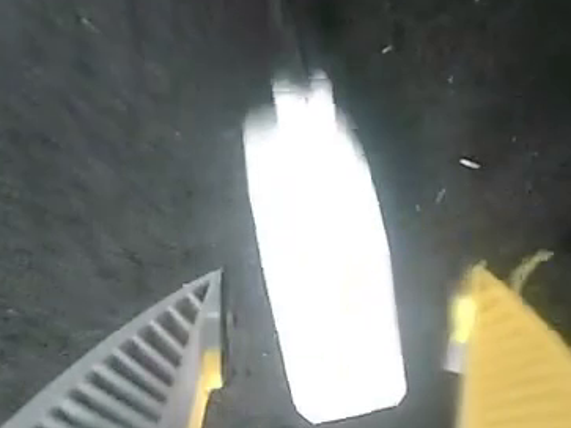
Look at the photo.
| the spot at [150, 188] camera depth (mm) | 144 |
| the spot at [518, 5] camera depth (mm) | 128 |
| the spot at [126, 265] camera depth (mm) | 153 |
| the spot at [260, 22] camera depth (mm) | 128 |
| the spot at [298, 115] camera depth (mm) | 129 |
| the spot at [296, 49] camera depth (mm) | 130 |
